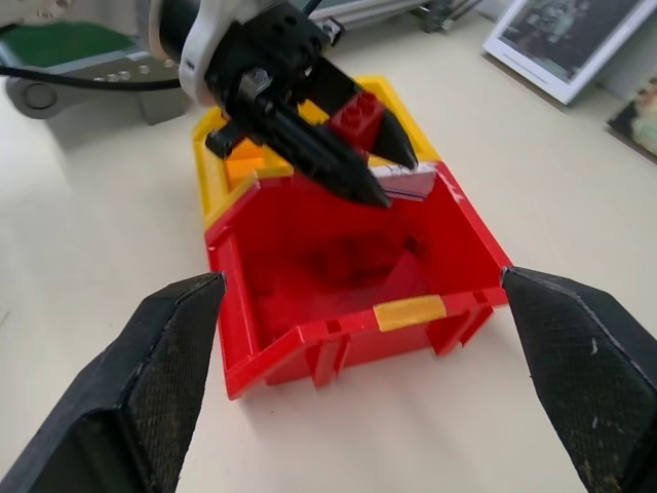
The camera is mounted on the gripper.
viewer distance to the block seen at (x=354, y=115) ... 0.201 m
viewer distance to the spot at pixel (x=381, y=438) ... 0.246 m
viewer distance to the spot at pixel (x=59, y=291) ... 0.279 m
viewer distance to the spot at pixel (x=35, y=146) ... 0.363 m
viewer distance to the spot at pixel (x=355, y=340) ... 0.228 m
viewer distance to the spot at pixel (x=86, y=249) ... 0.303 m
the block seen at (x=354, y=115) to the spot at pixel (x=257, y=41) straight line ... 0.058 m
